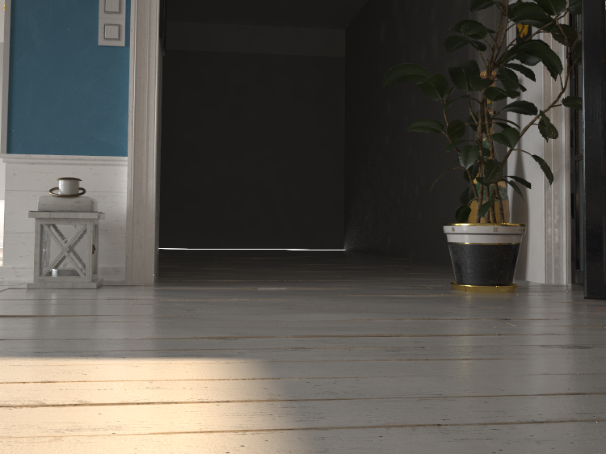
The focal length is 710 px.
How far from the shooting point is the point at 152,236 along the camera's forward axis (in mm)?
3368

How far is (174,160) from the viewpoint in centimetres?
932

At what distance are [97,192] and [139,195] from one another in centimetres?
20

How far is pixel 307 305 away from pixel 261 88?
24.2 ft

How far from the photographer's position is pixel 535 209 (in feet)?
12.3

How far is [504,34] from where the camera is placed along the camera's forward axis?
3.17 m

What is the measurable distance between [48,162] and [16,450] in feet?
8.79

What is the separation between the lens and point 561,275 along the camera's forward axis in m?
3.67

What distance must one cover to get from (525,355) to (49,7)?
2.78 meters

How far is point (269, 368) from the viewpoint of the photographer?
1.33 m

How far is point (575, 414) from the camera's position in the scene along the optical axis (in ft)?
3.39

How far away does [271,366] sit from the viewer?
135 cm

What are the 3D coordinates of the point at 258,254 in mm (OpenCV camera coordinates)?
(-451, 283, 7317)

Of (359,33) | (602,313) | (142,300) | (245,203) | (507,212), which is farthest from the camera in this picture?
(245,203)

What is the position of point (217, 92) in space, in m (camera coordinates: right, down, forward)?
(-1.13, -1.79, 9.41)

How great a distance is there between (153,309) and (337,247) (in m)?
7.43

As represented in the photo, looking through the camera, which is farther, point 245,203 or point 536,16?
point 245,203

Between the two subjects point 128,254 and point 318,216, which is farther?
point 318,216

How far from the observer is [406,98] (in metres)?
6.86

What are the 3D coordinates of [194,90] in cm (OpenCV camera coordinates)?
(-144, -181, 936)

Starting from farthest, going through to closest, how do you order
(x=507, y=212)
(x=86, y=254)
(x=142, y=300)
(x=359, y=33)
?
(x=359, y=33)
(x=507, y=212)
(x=86, y=254)
(x=142, y=300)

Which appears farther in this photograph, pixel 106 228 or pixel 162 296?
pixel 106 228

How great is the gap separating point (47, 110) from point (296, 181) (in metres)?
6.35
